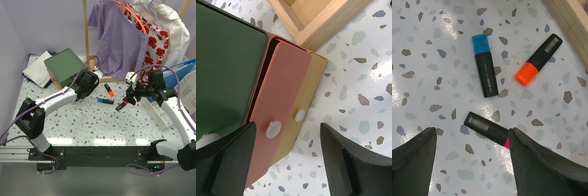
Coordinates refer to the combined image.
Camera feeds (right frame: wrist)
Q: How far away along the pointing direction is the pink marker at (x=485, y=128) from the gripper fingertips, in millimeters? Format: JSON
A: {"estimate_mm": 106}
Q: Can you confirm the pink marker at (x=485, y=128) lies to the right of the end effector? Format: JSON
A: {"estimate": true}
